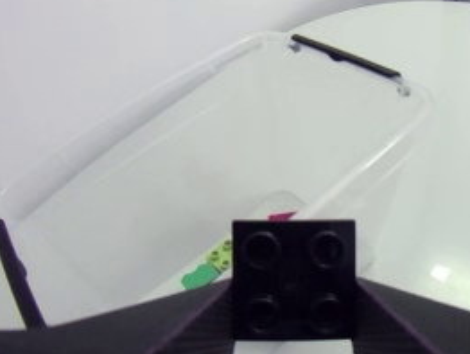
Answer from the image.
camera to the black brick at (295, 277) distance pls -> about 9.7 cm
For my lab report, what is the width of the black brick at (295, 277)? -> about 3.0 cm
